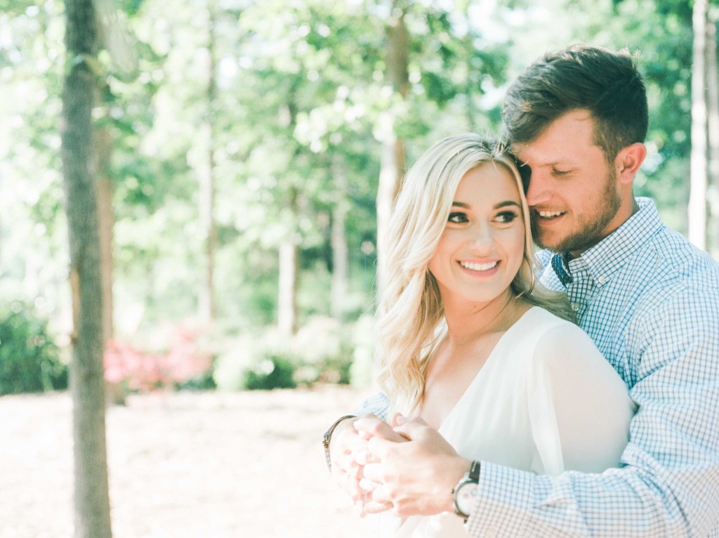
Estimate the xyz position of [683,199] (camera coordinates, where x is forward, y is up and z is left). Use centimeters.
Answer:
(2342, 230, -1068)

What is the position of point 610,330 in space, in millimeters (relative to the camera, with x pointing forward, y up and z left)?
(2113, -183, -746)

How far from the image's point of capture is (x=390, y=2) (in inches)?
360

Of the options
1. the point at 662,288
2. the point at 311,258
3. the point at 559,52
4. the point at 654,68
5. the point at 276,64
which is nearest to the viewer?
the point at 662,288

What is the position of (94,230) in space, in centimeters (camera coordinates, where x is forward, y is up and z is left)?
(362, 20, 135)

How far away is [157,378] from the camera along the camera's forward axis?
42.8 ft

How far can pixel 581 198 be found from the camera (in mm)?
2348

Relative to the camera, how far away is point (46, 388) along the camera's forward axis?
15625 mm

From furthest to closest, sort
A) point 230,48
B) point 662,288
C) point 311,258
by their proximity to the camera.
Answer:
1. point 311,258
2. point 230,48
3. point 662,288

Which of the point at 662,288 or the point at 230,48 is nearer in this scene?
the point at 662,288

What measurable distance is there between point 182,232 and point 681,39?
43.8 ft

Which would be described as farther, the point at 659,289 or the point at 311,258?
the point at 311,258

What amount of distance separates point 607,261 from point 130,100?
1014cm

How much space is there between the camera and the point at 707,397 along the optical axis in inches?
68.6

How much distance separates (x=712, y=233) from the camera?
26.7 meters

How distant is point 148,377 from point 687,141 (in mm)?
13980

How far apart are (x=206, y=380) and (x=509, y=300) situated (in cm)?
1415

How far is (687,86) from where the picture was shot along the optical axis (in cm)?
1606

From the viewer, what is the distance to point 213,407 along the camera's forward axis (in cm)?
1219

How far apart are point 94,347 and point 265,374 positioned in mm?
11866

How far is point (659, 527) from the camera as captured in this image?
1.67 m

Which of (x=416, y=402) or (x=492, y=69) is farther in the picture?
(x=492, y=69)

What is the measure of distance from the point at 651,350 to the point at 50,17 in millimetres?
4008
